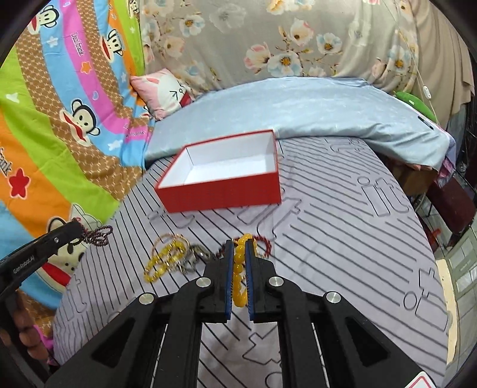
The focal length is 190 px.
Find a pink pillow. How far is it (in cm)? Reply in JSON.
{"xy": [164, 95], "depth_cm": 90.0}
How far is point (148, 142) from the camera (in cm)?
65.7
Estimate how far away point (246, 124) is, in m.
0.549
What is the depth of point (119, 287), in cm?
24.9
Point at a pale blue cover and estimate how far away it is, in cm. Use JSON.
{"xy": [295, 106], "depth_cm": 60.8}
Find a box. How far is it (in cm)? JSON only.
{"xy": [229, 171], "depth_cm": 42.7}
